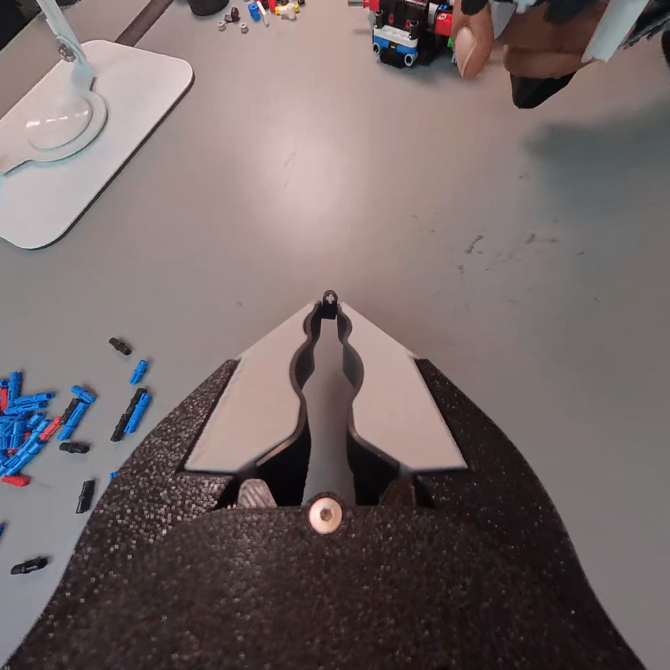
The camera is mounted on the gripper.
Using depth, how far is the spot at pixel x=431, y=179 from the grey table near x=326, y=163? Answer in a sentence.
The distance is about 80 mm.
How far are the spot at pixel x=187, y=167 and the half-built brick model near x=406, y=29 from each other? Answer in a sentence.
I'd say 204 mm.
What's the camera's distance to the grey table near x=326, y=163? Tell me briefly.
Looks like 216 mm.
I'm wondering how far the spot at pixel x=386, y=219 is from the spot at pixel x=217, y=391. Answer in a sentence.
It comes to 162 mm.
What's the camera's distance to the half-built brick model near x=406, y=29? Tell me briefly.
219 mm from the camera.
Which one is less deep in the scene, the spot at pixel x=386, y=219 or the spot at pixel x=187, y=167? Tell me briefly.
The spot at pixel x=386, y=219, by the look of it.
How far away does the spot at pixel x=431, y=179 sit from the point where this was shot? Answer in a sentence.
It's roughly 199 mm from the lens.
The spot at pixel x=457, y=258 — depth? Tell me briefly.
Estimated at 179 mm.
